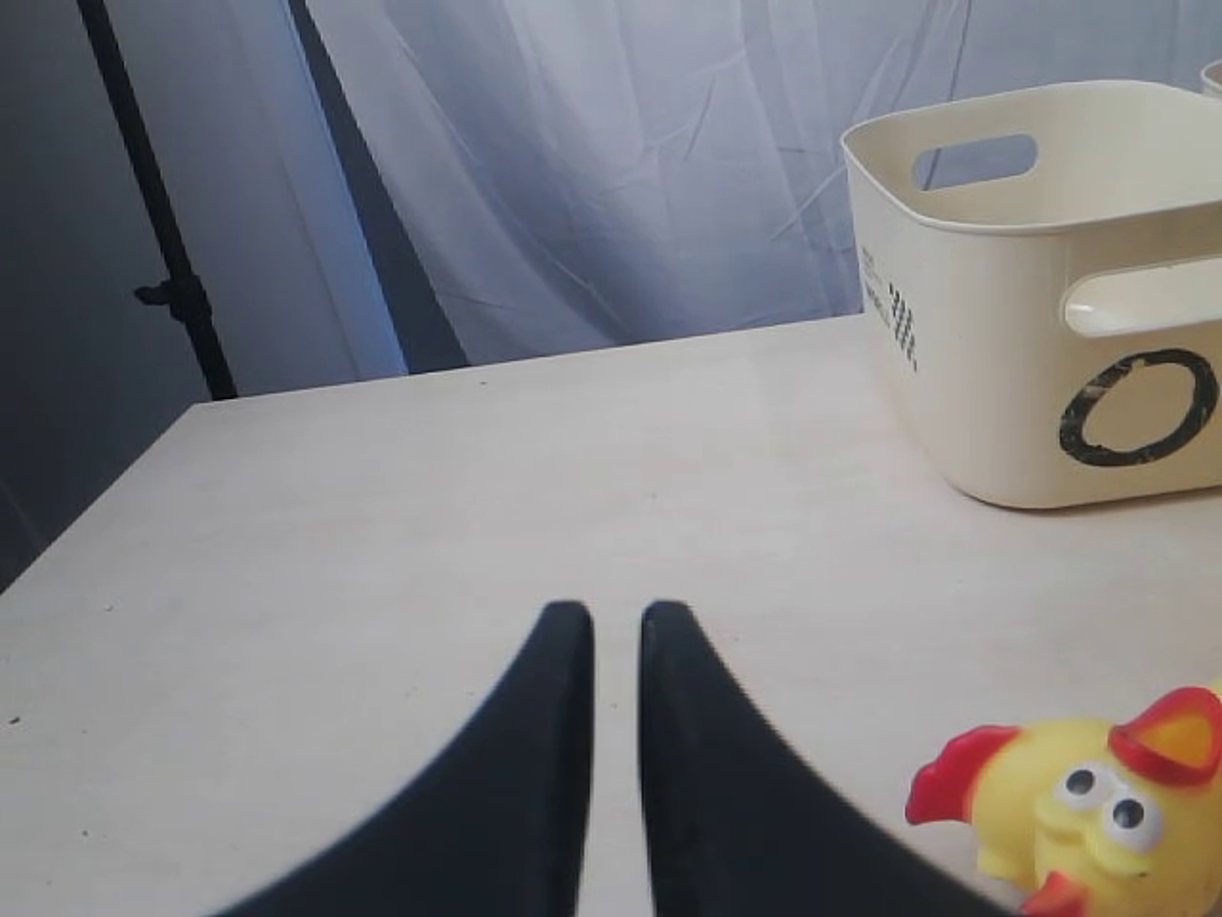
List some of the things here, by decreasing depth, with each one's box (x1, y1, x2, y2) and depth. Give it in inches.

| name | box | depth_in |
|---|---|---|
| white curtain | [309, 0, 1222, 363] | 33.7 |
| black metal stand | [76, 0, 237, 401] | 32.3 |
| beige plastic basket | [1201, 61, 1222, 99] | 20.9 |
| beige plastic basket | [842, 80, 1222, 508] | 15.3 |
| yellow chicken toy | [905, 680, 1222, 917] | 9.2 |

